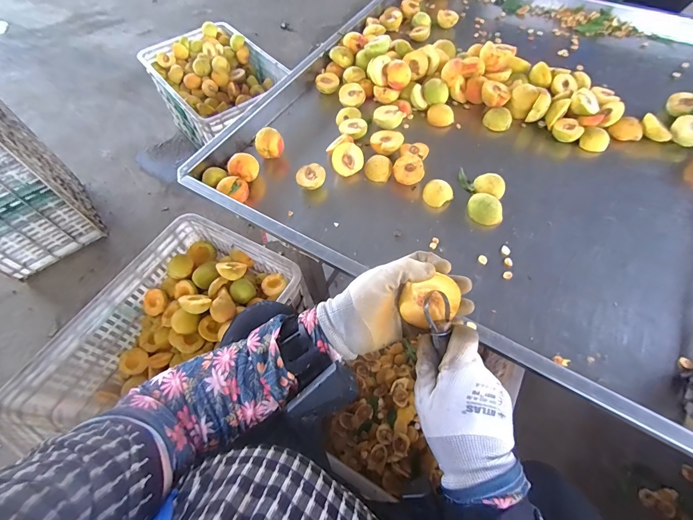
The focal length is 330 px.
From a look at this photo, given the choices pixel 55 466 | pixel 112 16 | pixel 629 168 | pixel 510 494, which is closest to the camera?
pixel 55 466

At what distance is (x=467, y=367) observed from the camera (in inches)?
11.81

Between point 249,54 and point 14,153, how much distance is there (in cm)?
78.9

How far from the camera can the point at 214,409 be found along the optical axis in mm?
316

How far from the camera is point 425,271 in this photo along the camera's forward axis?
12.38 inches

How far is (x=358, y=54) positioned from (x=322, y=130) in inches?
9.94

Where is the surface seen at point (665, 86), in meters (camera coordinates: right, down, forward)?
(0.772, -0.421, 0.795)

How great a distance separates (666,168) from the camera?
2.187 ft

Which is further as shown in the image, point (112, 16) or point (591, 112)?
point (112, 16)

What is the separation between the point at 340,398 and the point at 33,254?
1.150m

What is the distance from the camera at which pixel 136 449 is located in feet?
0.800

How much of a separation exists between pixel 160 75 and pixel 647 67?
1.472m

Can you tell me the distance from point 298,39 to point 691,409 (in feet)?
6.692

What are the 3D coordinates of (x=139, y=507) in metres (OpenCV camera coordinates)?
(-0.140, 0.167, 0.221)

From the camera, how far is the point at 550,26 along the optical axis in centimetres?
96.0

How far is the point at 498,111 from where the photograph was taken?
28.83 inches

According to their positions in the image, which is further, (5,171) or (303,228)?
(5,171)

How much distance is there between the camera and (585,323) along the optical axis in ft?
1.655

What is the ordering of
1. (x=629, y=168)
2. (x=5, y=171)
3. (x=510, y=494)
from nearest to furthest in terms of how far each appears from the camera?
(x=510, y=494) < (x=629, y=168) < (x=5, y=171)

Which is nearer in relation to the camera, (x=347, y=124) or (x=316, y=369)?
(x=316, y=369)

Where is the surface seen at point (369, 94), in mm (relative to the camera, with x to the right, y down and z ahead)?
(57, -402, 795)

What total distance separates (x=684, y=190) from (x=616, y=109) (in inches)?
8.30

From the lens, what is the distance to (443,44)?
2.654 ft
